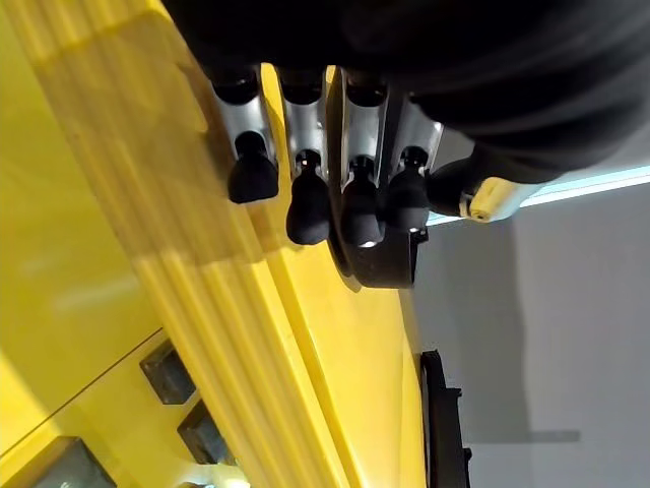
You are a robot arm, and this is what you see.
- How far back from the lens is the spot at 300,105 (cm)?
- That's 9.5 centimetres.
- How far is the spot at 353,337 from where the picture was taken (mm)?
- Looks like 171 millimetres.
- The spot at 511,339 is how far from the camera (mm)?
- 831 millimetres, roughly.
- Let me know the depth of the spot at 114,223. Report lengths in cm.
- Roughly 9.2 centimetres from the viewpoint.
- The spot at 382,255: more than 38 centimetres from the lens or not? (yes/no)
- No.
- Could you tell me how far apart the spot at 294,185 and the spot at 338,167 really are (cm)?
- Estimated: 3.4 centimetres.
